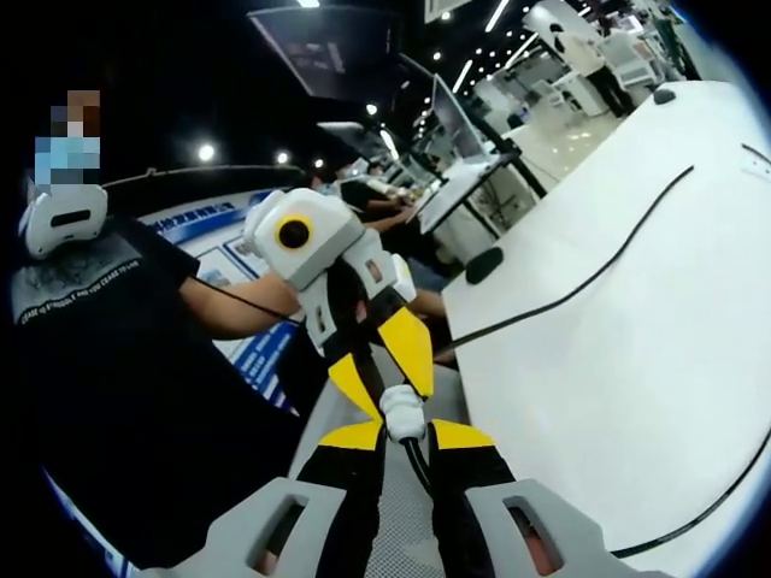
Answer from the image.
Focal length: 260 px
true width of the gland at column 404, row 416: 0.019 m
the gland at column 404, row 416 depth from viewpoint: 0.111 m
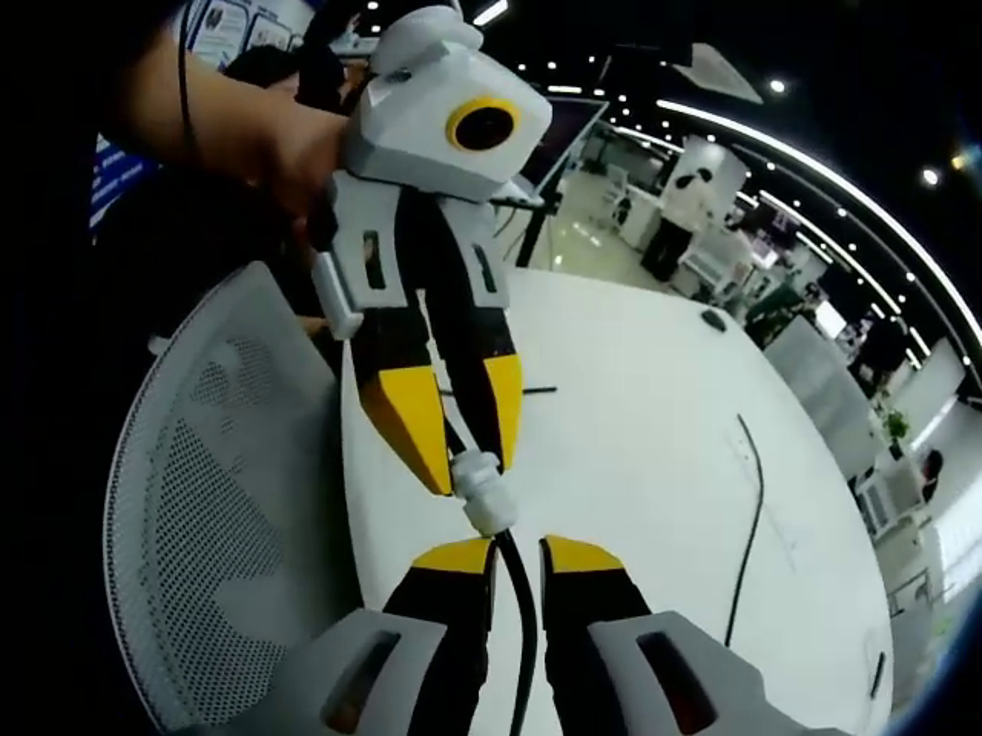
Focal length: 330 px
the gland at column 481, row 491 depth from viewpoint: 0.111 m
